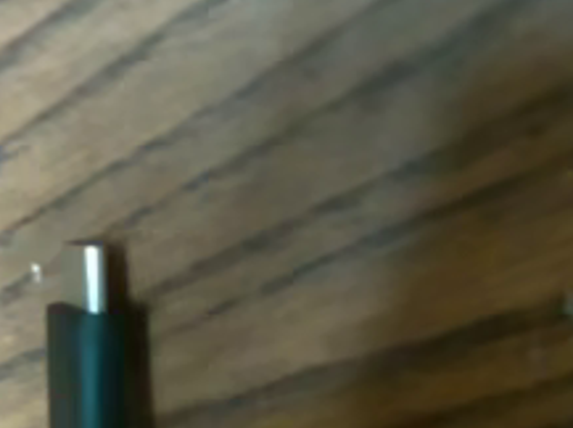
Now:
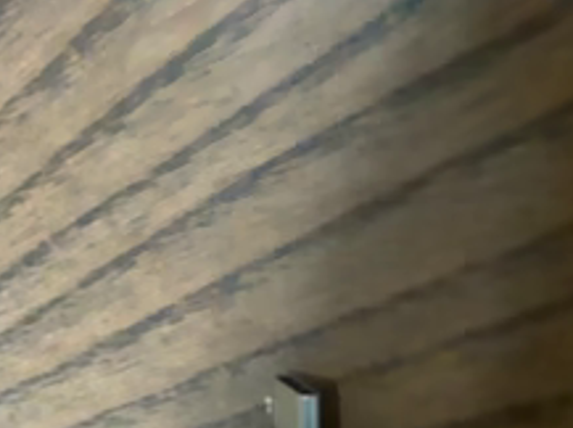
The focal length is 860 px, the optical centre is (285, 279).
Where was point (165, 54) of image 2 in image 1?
out of view
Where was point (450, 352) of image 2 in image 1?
[191, 196]
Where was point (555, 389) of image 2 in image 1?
[280, 218]
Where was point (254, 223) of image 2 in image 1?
[15, 92]
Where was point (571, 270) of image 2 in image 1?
[284, 105]
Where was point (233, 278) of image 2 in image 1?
out of view
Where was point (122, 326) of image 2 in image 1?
out of view
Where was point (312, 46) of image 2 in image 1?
out of view
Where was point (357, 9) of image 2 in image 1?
out of view
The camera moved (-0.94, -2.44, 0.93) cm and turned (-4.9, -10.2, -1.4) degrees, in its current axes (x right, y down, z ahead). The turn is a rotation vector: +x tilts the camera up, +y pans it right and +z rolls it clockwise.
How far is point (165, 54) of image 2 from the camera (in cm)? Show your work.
Same point in image 1: out of view, so can't triangulate
Depth ≈ 8.9 cm
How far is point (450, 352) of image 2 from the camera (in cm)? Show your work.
Same point in image 1: (191, 196)
Lens distortion: small
Corrected for the turn = (191, 196) rotated by (4.9, 10.2, 1.4) degrees = (347, 121)
Parallax in y = 121 − 352 = -231 px
Pixels from centre = 121 − 279 = -158 px
Depth = (focal length × move down − pixels from centre × move ahead) ÷ parallax = (860 × (-2.44) − (-158) × 0.93) ÷ (-231) = (-2098.4 − (-146.94)) ÷ (-231) = -1951.46 ÷ (-231) = 8.4 cm
